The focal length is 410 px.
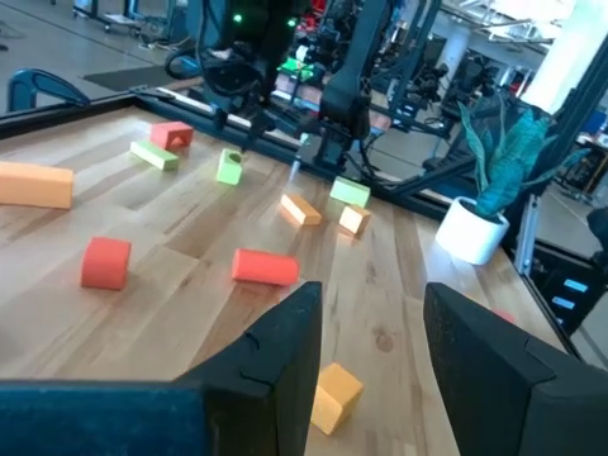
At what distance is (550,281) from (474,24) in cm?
356.0

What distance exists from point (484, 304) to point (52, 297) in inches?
18.84

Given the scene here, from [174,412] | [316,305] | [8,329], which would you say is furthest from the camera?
[8,329]

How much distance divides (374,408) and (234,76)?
384 mm

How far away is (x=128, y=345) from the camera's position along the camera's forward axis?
30.6 cm

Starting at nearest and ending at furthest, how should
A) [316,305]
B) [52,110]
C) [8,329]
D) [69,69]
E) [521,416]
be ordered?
[521,416] → [316,305] → [8,329] → [52,110] → [69,69]

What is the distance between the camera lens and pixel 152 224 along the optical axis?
45.1cm

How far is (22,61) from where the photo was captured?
11.687 feet

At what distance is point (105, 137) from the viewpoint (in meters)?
0.609

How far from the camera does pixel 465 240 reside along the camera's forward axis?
62.5 cm

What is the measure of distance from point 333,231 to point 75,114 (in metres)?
0.410

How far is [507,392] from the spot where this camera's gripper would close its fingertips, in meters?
0.046

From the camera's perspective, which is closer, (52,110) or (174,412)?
(174,412)

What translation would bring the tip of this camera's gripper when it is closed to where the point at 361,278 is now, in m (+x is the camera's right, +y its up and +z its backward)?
(0.049, -0.040, -0.382)

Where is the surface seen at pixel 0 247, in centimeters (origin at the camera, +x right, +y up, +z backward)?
(-24.4, -1.6, -35.3)

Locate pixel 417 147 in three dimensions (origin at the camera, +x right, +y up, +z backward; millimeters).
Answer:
(908, 642, -3206)

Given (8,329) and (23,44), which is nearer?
(8,329)

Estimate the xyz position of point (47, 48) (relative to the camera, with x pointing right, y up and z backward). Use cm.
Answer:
(-240.4, 169.2, -410.0)

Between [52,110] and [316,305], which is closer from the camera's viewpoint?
[316,305]

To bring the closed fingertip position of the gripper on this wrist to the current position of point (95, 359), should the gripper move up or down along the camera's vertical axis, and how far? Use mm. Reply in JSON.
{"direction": "down", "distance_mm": 68}

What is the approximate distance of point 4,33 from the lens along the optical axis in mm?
4052

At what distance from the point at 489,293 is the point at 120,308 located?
47.1cm

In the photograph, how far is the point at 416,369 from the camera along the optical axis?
0.374 metres

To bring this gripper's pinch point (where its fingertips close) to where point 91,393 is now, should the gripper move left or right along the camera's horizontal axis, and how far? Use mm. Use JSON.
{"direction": "left", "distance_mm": 39}

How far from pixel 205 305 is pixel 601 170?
16.876ft

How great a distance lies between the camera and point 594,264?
768mm

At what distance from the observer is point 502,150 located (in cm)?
58.3
